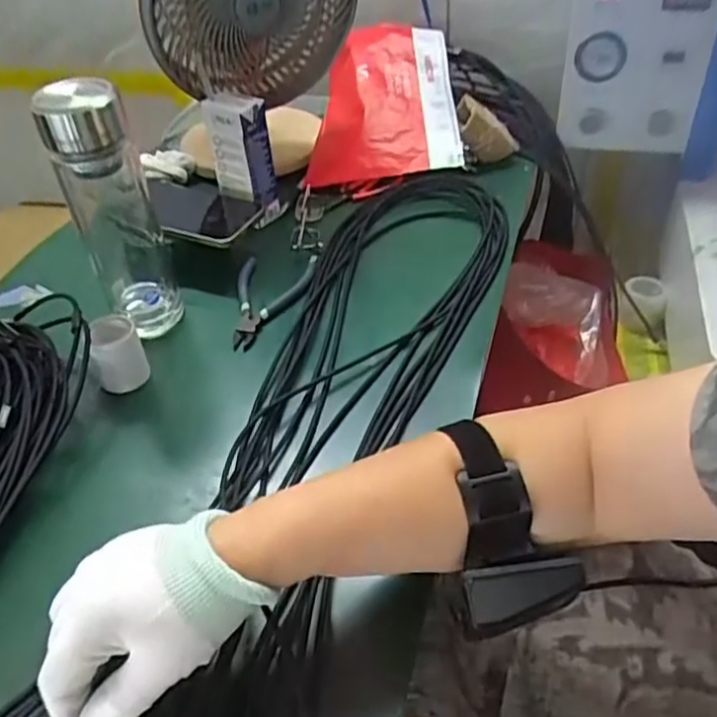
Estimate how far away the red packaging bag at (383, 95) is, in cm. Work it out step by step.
Opposite edges: (383, 23), (383, 179)
Real span ≈ 19.4 cm
Apparent span = 179 - 23 = 156 px
Focal length ≈ 670 px
Distance = focal length * real span / apparent span = 670 * 19.4 / 156 = 83.3 cm
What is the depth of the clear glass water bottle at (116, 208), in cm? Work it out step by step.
Opposite edges: (66, 78), (153, 338)
Real span ≈ 23.3 cm
Apparent span = sqrt((153 - 66)^2 + (338 - 78)^2) = 274 px
Distance = focal length * real span / apparent span = 670 * 23.3 / 274 = 57.0 cm
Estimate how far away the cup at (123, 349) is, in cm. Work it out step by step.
Opposite edges: (105, 315), (130, 392)
Real span ≈ 6.7 cm
Apparent span = sqrt((130 - 105)^2 + (392 - 315)^2) = 81 px
Distance = focal length * real span / apparent span = 670 * 6.7 / 81 = 55.4 cm
